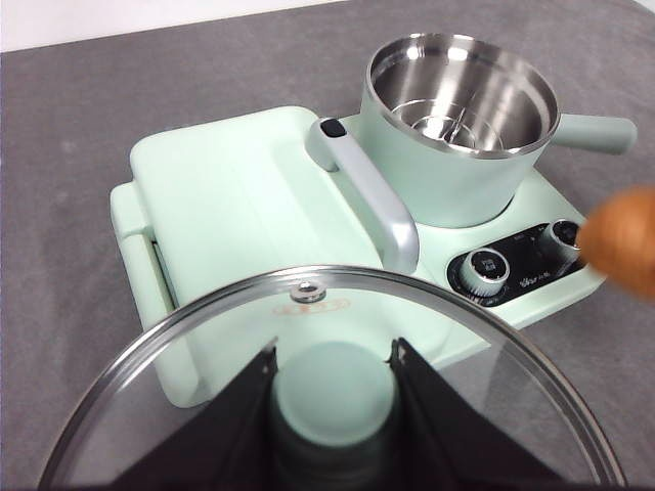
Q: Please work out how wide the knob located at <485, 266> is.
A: 0.033 meters
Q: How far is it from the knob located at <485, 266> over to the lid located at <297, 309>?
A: 0.213 meters
